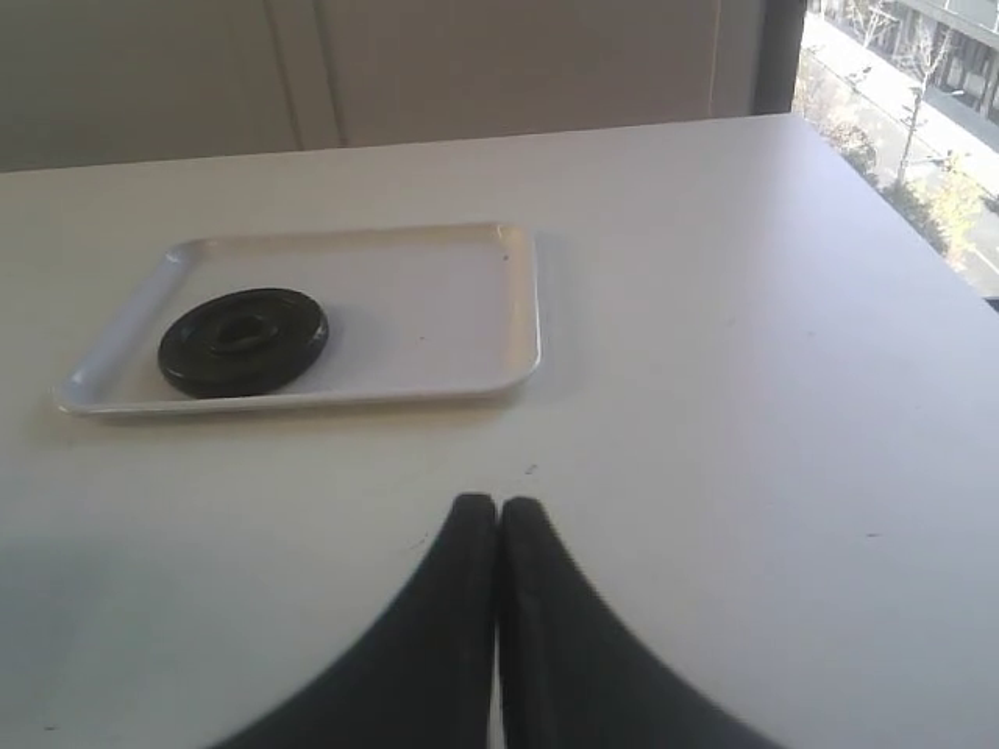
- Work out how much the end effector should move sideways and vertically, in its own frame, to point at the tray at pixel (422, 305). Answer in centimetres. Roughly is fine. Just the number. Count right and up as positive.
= [-4, -7]
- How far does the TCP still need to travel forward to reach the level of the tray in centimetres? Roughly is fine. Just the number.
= 35
